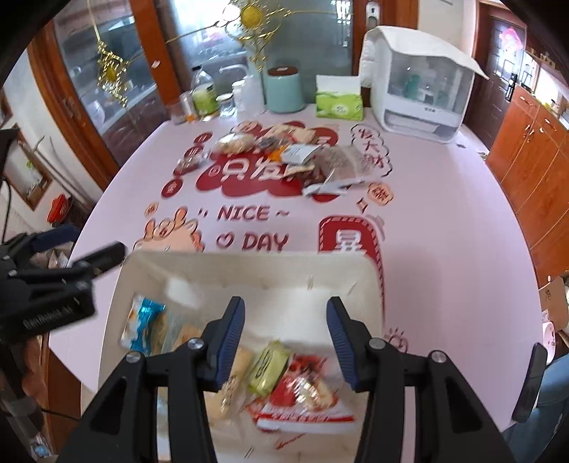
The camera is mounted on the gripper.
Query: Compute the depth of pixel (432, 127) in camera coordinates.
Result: 0.422 meters
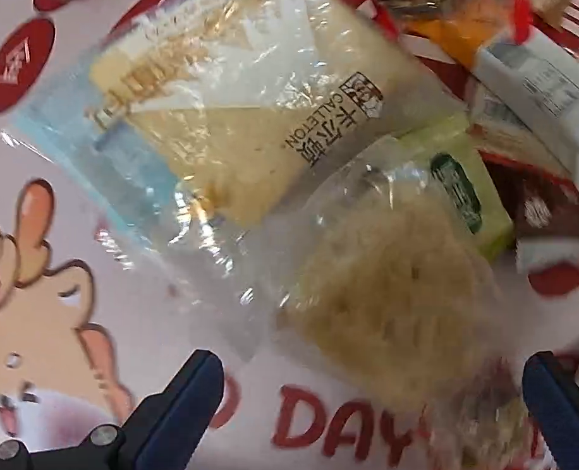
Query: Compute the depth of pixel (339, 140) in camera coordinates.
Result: 0.122 meters
